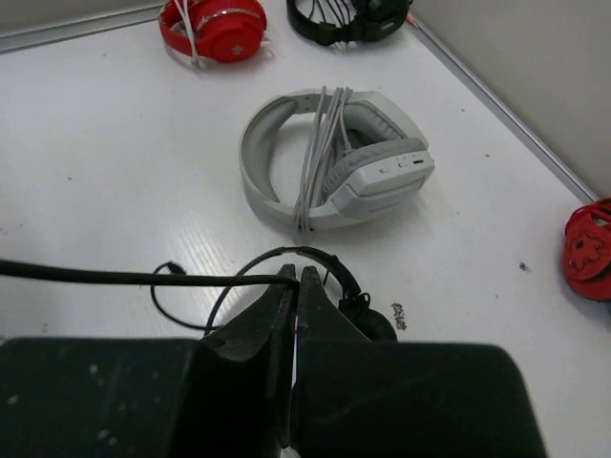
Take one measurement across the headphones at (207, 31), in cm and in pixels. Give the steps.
Real size: about 13.8 cm
Edges: (160, 31), (263, 31)
Size in the image = 263 - 160 = 103 px
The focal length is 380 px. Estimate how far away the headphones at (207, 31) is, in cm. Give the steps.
Distance from the camera = focal length * real size / size in the image = 380 * 13.8 / 103 = 50.9 cm
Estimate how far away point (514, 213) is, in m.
0.467
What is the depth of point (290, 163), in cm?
46.1
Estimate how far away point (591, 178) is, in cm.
51.7
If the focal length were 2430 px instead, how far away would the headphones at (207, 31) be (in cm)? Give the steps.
Distance from the camera = focal length * real size / size in the image = 2430 * 13.8 / 103 = 325.6 cm
